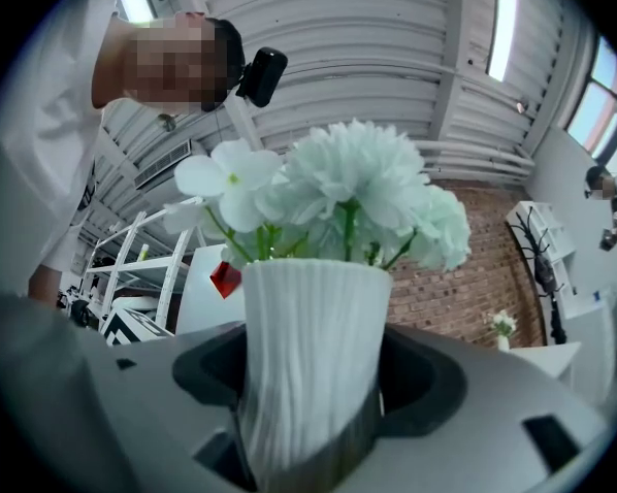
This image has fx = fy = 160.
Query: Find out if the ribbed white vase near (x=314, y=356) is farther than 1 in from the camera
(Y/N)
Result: Y
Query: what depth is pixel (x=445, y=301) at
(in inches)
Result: The depth is 33.3 in.
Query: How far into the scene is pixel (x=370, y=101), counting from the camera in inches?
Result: It's roughly 41.4 in from the lens.
